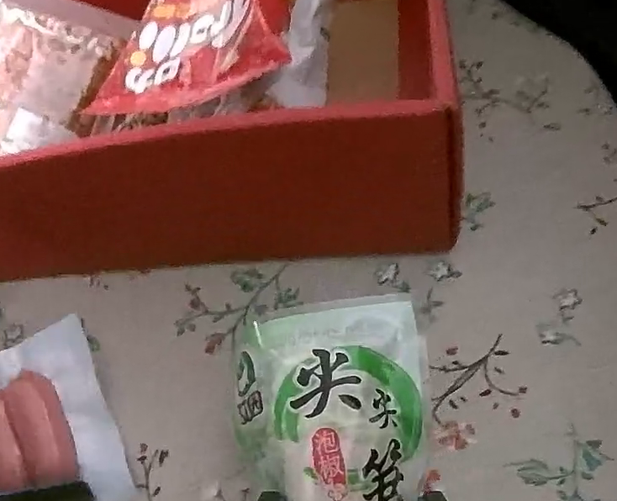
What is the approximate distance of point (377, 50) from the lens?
0.290 meters

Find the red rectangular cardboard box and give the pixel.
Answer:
(189, 191)

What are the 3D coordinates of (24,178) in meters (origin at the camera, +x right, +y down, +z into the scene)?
(-0.093, -0.027, 0.194)

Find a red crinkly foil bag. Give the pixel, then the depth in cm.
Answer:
[197, 39], 21.1 cm

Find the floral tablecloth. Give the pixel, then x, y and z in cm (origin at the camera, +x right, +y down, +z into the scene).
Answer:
(609,266), at (10.6, 0.3, 20.5)

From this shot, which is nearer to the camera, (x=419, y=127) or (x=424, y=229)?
(x=419, y=127)

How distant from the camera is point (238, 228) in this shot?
21.1cm

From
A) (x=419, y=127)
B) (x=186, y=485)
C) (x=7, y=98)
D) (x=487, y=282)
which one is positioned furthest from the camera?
(x=7, y=98)

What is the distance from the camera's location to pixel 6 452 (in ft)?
0.614

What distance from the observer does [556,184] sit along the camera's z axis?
8.95 inches

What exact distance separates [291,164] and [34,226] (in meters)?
0.102

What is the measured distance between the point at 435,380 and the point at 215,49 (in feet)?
0.431

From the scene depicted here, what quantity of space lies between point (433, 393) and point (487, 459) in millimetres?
27

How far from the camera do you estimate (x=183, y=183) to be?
0.193 metres

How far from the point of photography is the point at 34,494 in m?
0.170

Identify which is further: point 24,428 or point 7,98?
point 7,98

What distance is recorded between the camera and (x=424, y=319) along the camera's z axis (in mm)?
207

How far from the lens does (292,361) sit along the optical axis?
0.136m

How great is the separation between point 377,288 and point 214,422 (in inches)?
2.82

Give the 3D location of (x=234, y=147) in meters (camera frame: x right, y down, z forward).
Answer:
(-0.021, -0.030, 0.178)
